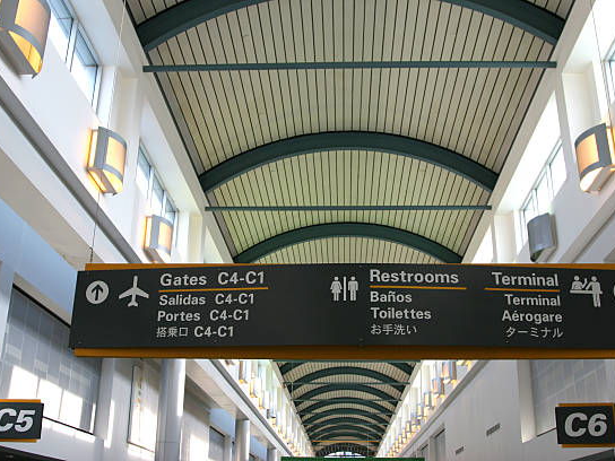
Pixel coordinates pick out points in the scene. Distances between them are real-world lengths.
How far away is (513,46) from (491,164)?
3.61 meters

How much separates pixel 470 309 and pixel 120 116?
6427 mm

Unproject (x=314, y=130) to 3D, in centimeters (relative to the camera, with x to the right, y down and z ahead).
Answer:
(16, -220, 1480)

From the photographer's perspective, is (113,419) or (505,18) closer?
(505,18)

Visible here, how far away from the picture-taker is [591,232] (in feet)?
30.7

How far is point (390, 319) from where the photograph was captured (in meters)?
5.94

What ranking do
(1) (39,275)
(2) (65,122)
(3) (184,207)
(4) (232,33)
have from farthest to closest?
(3) (184,207) → (4) (232,33) → (1) (39,275) → (2) (65,122)

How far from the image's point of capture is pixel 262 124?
14213 mm

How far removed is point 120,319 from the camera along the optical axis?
6041 mm

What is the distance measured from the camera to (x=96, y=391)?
12203mm

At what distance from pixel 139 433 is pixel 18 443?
545 centimetres

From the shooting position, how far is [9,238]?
8.78m

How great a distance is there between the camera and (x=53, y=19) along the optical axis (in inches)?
339

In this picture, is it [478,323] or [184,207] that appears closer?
[478,323]

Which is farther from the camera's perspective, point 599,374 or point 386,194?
point 386,194

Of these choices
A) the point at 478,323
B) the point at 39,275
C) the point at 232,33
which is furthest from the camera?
the point at 232,33

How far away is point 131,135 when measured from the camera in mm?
10160

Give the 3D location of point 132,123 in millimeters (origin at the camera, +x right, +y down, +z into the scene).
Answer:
(-2643, -1617, 10230)

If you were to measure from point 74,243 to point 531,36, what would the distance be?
7.80 meters

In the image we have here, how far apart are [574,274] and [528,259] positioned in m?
6.93

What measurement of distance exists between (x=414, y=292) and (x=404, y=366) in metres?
26.1

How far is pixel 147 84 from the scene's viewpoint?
10894 mm

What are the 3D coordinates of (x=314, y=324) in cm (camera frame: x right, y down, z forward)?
(6, 83, 593)
